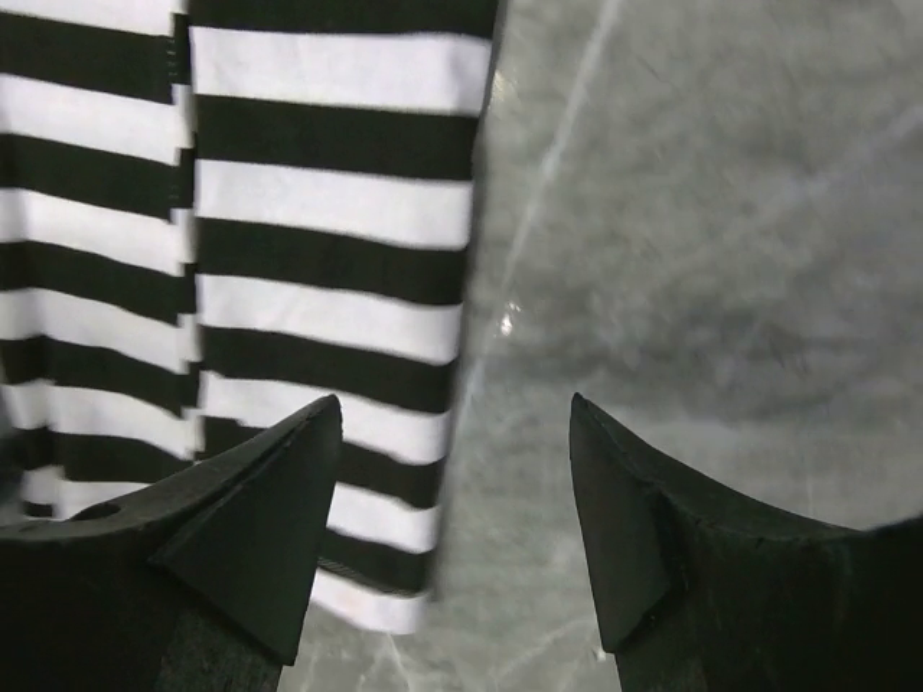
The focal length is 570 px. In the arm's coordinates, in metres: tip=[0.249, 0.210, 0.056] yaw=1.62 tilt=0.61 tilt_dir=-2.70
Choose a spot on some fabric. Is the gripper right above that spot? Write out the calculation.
Fabric: pixel (168, 330)
Spot straight below the gripper: (493, 357)
Error right in the picture: about -0.123 m
Error up in the picture: about 0.004 m
Picture right, in the arm's axes = (cos(yaw), sin(yaw)) = (cos(1.62), sin(1.62)) = (-0.049, 0.999)
Picture up, in the arm's axes = (-sin(yaw), cos(yaw)) = (-0.999, -0.049)
Move = error right * picture right + error up * picture up = -0.123 * (-0.049, 0.999) + 0.004 * (-0.999, -0.049) = (0.002, -0.123) m
New position = tip + move = (0.249, 0.210) + (0.002, -0.123) = (0.251, 0.087) m
Distance to move = sqrt(0.002^2 + (-0.123)^2) = 0.123 m
Lined up (within 0.02 m)? 0.123 >= 0.02, so no
